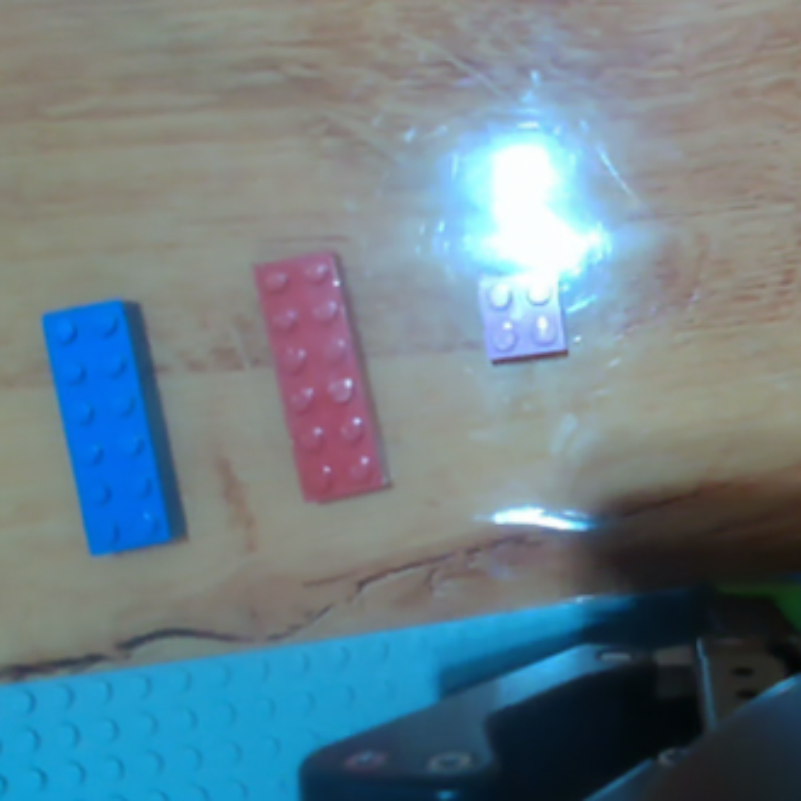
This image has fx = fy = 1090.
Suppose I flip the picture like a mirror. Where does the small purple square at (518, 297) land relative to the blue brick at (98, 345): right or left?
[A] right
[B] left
[B]
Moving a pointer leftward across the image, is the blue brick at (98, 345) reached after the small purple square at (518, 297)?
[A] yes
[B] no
[A]
